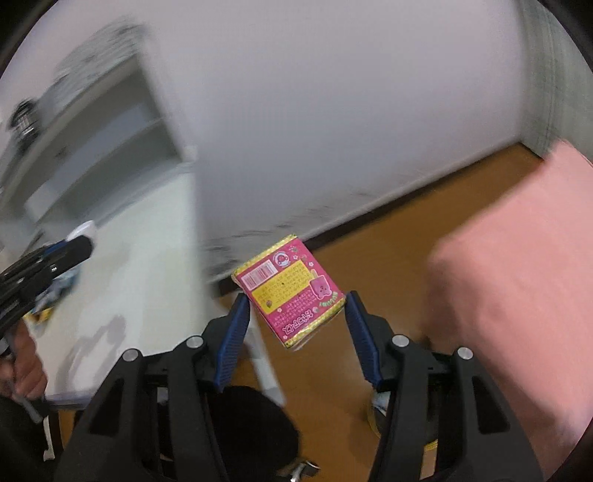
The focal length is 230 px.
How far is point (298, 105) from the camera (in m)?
0.62
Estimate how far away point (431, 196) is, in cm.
116.5
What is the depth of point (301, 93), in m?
0.60
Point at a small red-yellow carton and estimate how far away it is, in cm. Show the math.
Pixel: (285, 281)
Edge pixels: (262, 252), (319, 327)
Apparent size = sqrt((319 - 262)^2 + (327 - 252)^2) = 94 px
Physical size ≈ 5.3 cm
Depth = focal length * physical size / apparent size = 230 * 5.3 / 94 = 13.0 cm
